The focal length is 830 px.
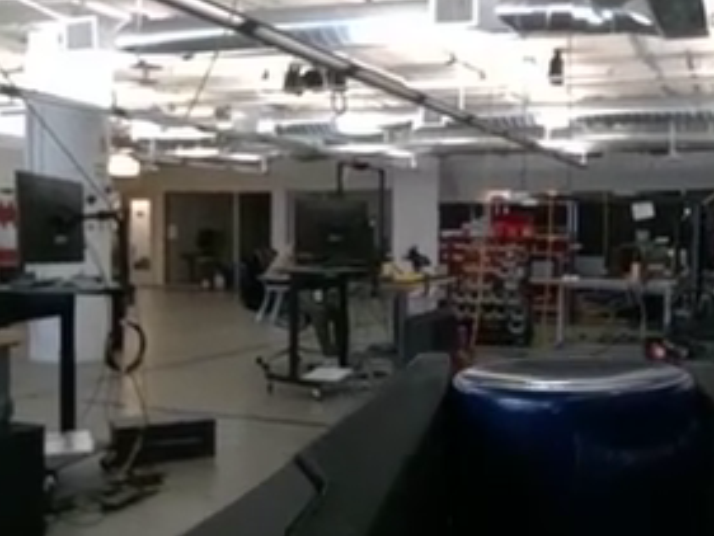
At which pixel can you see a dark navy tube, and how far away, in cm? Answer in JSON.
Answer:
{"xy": [570, 529], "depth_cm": 8.2}

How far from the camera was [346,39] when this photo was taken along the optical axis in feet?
17.96

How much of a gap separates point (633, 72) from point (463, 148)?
4.509 feet

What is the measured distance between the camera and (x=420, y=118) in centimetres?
603.8

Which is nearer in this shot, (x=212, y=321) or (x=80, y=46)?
(x=80, y=46)

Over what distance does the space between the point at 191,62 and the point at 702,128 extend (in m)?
3.72

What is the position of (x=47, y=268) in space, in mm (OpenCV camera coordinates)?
(-1674, -1, 4855)

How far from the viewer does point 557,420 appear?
0.272 feet

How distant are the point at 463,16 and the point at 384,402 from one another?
17.019ft

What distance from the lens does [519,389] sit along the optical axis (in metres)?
0.09

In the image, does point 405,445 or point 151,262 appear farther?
point 151,262

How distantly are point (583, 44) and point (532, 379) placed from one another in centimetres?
589.5

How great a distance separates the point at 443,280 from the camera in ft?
20.30

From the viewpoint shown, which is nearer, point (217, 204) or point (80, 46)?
point (80, 46)

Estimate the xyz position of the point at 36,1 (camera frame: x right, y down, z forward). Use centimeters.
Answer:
(-201.6, -171.3, 565.1)

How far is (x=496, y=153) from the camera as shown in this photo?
6.12 metres

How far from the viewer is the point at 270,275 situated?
639.4 cm

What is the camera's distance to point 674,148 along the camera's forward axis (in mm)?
5641
